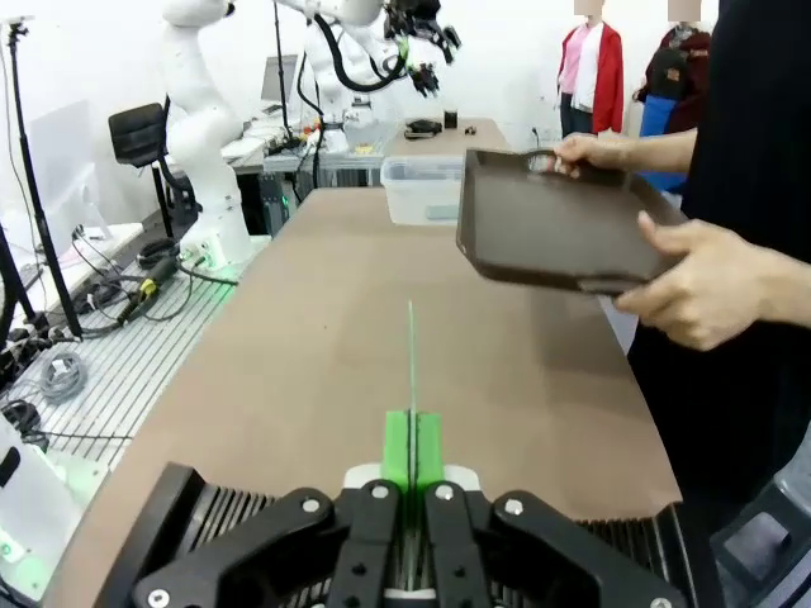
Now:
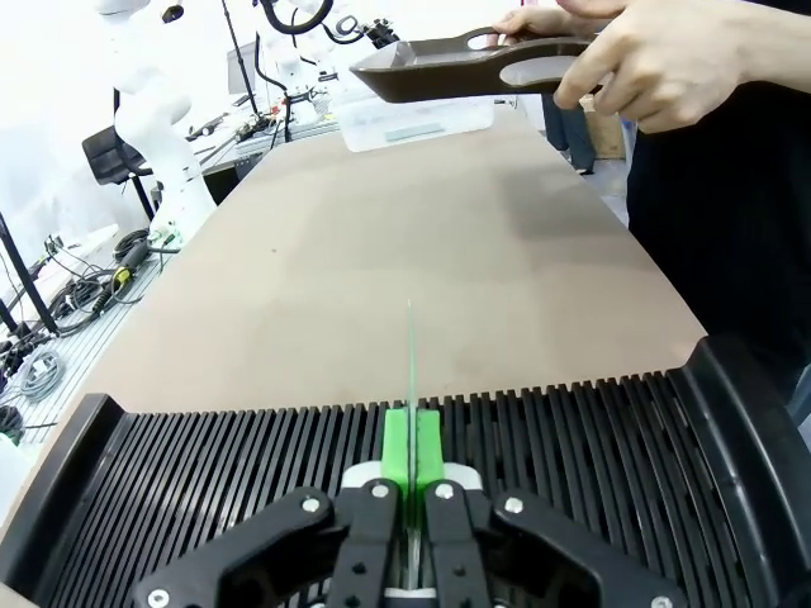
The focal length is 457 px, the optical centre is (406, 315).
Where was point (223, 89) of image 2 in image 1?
[257, 93]
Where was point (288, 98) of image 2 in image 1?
[323, 123]
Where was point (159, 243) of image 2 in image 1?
[189, 264]
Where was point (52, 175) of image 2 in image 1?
[86, 164]
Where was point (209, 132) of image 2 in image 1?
[238, 137]
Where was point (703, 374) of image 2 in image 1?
[667, 530]
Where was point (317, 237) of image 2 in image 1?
[365, 323]
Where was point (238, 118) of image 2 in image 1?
[267, 127]
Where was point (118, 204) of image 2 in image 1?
[130, 184]
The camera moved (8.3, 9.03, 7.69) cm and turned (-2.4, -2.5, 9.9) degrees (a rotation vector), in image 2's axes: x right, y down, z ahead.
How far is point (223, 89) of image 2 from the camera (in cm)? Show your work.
In image 1: (257, 93)
Lens distortion: too large to triangulate
Estimated depth ≈ 278.7 cm
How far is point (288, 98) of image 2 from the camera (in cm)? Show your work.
In image 1: (323, 123)
Lens distortion: too large to triangulate
Estimated depth ≈ 183.2 cm
